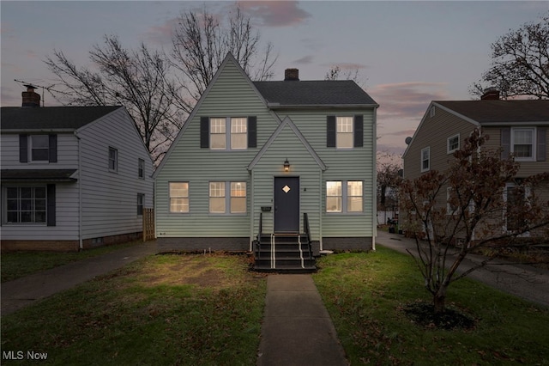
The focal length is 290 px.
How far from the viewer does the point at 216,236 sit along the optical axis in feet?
42.3

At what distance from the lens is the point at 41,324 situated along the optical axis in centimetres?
547

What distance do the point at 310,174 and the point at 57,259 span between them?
1126 centimetres

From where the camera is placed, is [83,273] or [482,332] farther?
[83,273]

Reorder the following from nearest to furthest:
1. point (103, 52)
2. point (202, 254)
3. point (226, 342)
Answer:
point (226, 342) → point (202, 254) → point (103, 52)

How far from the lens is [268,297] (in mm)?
7039

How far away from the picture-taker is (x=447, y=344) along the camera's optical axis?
15.3ft

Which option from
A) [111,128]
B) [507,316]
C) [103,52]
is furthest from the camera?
[103,52]

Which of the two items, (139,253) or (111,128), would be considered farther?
(111,128)

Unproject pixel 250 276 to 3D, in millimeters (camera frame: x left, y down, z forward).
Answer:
(737, 2908, 9016)

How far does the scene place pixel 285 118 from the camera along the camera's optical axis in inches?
475

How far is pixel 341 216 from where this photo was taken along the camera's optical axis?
42.5ft

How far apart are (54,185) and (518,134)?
908 inches

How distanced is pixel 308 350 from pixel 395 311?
8.09 ft

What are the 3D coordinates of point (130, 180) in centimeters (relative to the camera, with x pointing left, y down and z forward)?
(955, -14, 1919)

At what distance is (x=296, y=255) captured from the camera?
416 inches

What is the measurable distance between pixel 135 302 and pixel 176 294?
93 centimetres

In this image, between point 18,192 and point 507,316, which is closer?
point 507,316

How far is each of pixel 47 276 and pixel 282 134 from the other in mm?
9626

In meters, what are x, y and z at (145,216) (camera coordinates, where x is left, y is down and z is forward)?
(8.34, 2.13, 18.64)

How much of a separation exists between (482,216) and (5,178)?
1826 cm

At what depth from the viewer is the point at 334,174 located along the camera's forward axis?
13102mm

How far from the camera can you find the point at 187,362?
414cm
